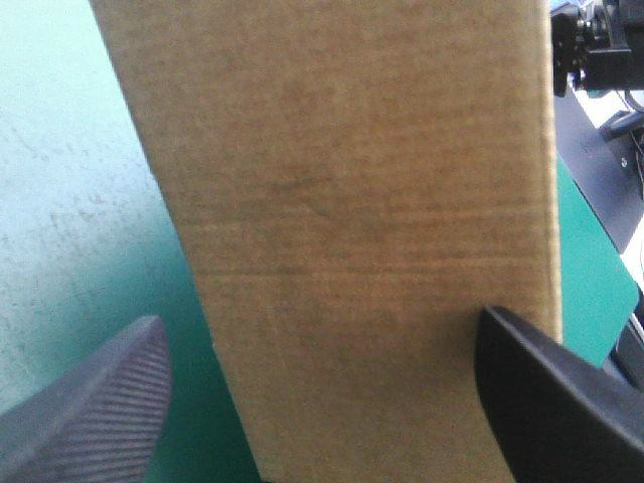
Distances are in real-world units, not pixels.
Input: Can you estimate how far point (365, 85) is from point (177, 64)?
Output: Around 4.7 cm, point to point.
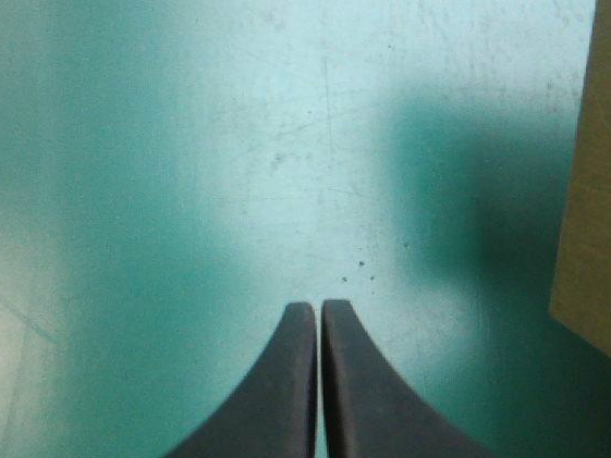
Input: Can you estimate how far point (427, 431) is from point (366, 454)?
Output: Around 1.0 cm, point to point.
